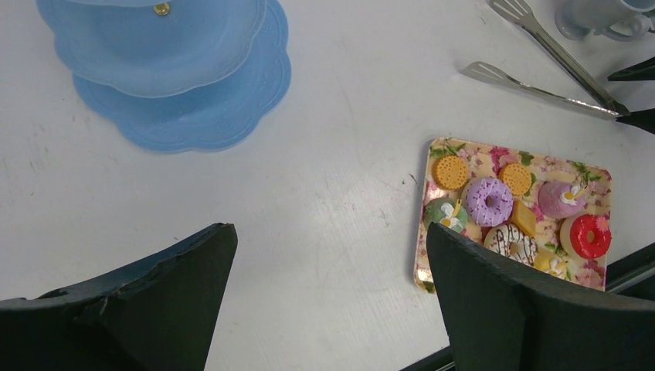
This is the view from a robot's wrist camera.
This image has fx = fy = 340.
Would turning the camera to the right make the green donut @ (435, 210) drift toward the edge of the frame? No
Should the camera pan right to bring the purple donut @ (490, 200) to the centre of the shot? Yes
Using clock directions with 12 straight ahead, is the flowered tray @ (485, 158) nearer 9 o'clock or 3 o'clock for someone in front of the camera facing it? 9 o'clock
